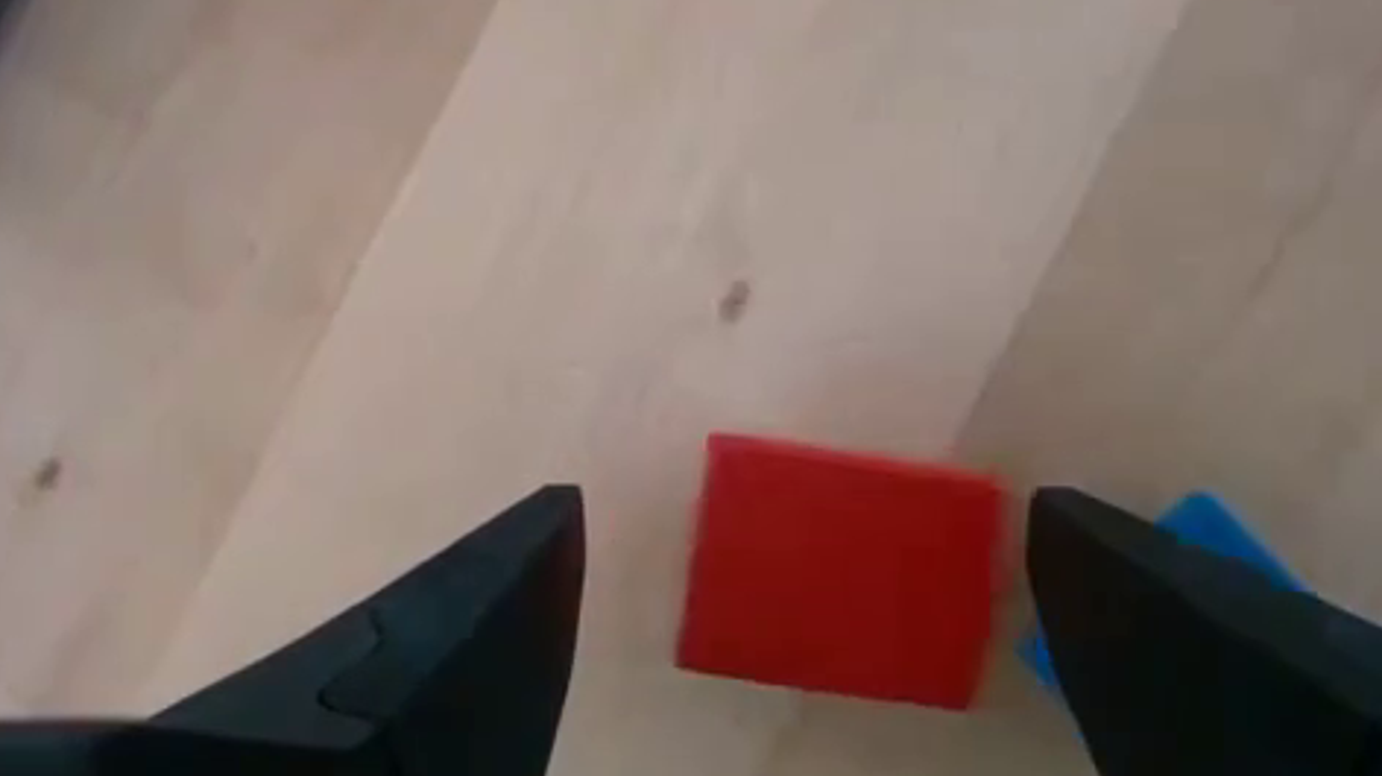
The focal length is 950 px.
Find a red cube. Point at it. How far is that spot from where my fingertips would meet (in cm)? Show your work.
Where the fingertips would meet: pixel (804, 544), depth ≈ 11.0 cm
Red cube: pixel (841, 569), depth ≈ 11.3 cm
Ahead = object depth − fingertip depth = 11.3 − 11.0 = 0.3 cm
Right of the fingertips ≈ 0.5 cm
Down from the fingertips ≈ 0.4 cm
Distance = √(ahead² + right² + down²) = √(0.3² + 0.5² + 0.4²) = 0.7 cm
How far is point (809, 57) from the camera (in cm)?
14.3
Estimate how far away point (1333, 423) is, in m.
0.13
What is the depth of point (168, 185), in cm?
15.6
